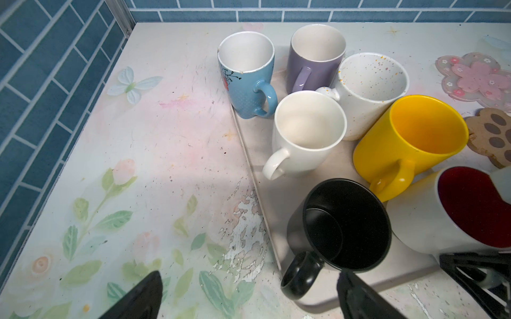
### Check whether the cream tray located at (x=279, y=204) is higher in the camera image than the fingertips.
yes

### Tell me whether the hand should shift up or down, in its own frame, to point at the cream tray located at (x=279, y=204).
down

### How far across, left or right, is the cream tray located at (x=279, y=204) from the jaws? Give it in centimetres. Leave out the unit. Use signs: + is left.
-4.6

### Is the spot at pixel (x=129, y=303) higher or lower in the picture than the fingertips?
lower

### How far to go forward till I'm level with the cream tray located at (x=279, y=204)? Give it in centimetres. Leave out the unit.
16.2

